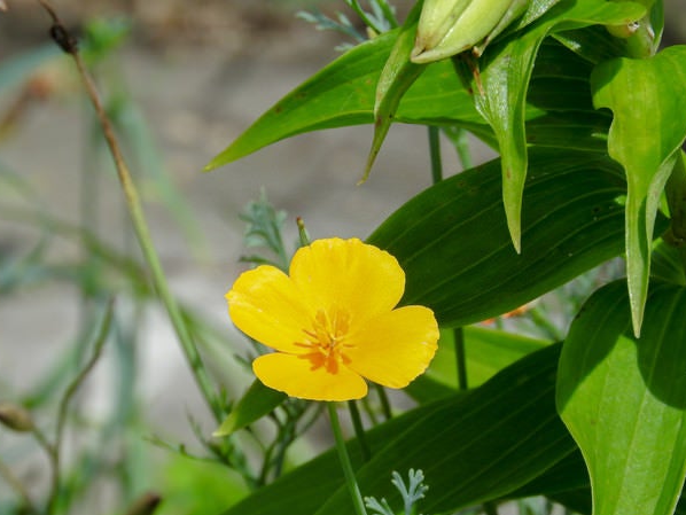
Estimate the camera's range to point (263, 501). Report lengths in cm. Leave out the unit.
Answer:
43
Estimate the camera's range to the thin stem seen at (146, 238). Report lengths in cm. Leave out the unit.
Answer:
44
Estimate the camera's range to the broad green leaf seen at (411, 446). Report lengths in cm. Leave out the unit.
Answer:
40
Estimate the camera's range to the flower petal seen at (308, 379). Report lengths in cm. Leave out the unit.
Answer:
35
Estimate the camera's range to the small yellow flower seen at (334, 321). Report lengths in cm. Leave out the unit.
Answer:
37
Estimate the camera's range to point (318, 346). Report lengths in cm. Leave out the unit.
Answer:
36
